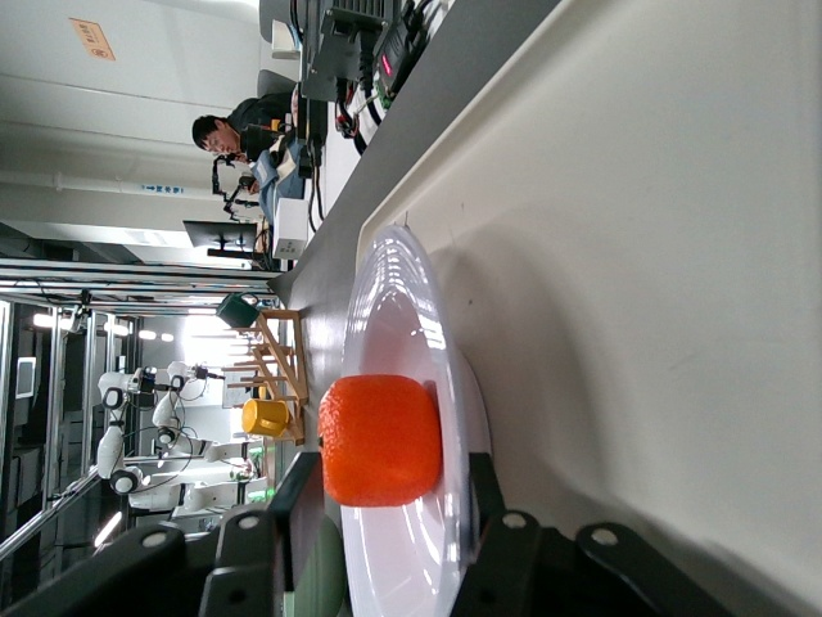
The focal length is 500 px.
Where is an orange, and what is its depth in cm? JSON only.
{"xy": [380, 442], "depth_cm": 22.7}
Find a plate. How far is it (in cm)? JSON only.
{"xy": [409, 552], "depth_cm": 26.5}
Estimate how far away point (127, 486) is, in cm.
231.6
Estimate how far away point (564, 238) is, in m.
0.163
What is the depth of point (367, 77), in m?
0.424
